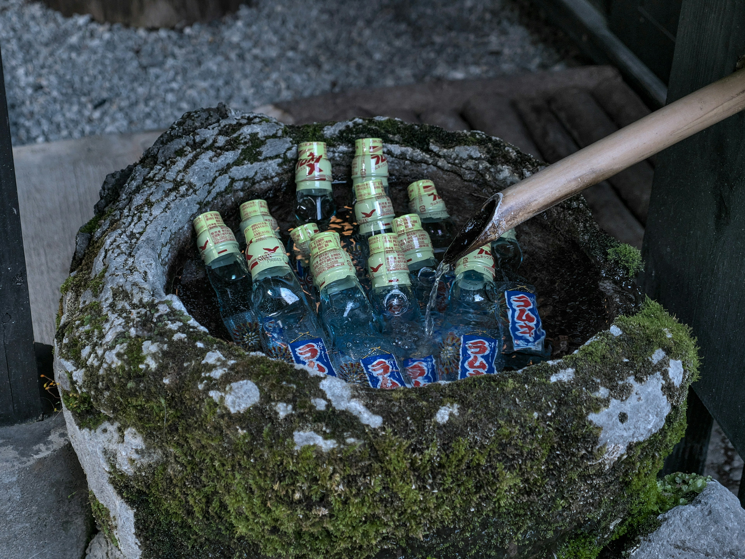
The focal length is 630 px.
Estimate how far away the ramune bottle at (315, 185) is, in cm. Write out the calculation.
Edge pixels: (320, 141), (320, 230)
Actual size ≈ 33.0 cm
Size in pixels = 230 − 141 = 89 px
Distance from the camera = focal length × actual size / size in pixels = 630 × 33.0 / 89 = 233.6 cm
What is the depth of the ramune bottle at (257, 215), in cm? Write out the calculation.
Edge pixels: (239, 226), (278, 226)
Actual size ≈ 13.3 cm
Size in pixels = 278 − 239 = 39 px
Distance from the camera = focal length × actual size / size in pixels = 630 × 13.3 / 39 = 214.8 cm
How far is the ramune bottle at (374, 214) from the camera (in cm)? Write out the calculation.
Edge pixels: (356, 184), (367, 256)
Actual size ≈ 25.9 cm
Size in pixels = √((367 − 356)² + (256 − 184)²) = 73 px
Distance from the camera = focal length × actual size / size in pixels = 630 × 25.9 / 73 = 223.5 cm
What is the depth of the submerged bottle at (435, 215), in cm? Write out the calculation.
Edge pixels: (411, 183), (447, 248)
Actual size ≈ 27.1 cm
Size in pixels = √((447 − 411)² + (248 − 183)²) = 74 px
Distance from the camera = focal length × actual size / size in pixels = 630 × 27.1 / 74 = 230.7 cm
